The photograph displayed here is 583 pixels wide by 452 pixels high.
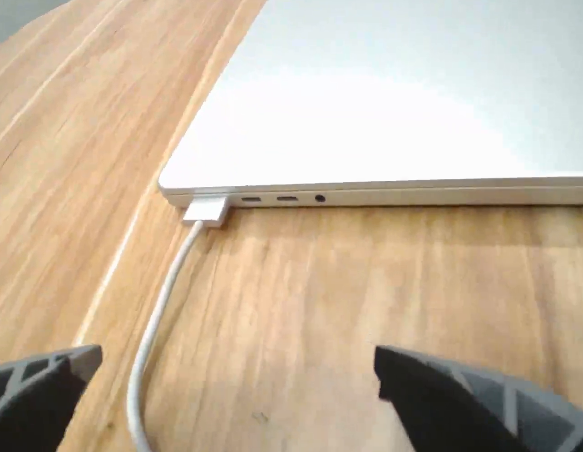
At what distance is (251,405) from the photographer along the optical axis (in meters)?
0.126

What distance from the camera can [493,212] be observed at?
5.80 inches

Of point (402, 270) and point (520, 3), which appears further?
point (520, 3)

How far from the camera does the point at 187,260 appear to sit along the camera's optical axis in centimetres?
17.4

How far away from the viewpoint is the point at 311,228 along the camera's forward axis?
0.167 m

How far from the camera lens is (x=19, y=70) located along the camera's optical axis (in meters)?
0.462

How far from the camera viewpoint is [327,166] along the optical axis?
0.528 ft

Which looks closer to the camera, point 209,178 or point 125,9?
point 209,178

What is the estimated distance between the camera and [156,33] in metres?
0.374

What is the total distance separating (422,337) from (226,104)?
143 millimetres

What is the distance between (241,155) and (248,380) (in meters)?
0.092

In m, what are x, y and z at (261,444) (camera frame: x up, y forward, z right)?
(-0.060, 0.118, -0.007)

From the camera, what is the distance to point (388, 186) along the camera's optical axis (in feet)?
0.493

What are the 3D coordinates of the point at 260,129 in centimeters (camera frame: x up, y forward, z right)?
(4.2, 19.0, -1.3)

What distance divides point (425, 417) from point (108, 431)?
0.100 meters

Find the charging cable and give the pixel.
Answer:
(136, 417)

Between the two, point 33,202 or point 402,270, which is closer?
point 402,270

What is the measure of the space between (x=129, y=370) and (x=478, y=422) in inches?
4.53
